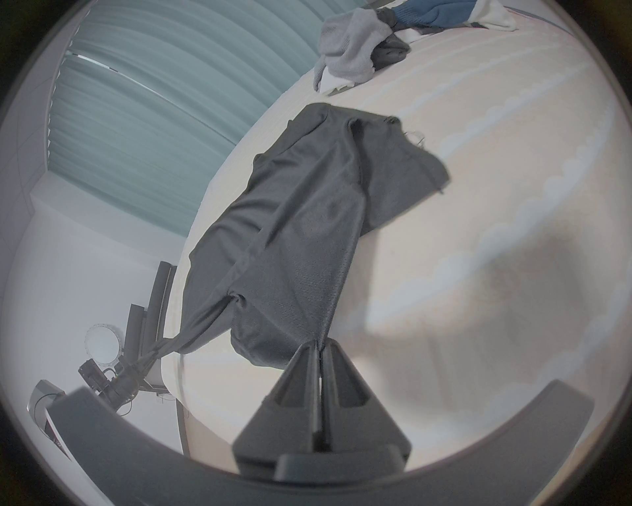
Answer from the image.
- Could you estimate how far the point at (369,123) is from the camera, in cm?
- Roughly 14.2 cm
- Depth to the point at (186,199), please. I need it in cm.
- Roughly 161.8 cm
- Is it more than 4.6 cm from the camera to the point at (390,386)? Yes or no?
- Yes
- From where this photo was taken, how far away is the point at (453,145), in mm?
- Roughly 89 mm
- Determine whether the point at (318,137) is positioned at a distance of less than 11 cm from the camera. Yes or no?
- No
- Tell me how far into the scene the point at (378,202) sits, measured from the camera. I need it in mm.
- Roughly 115 mm
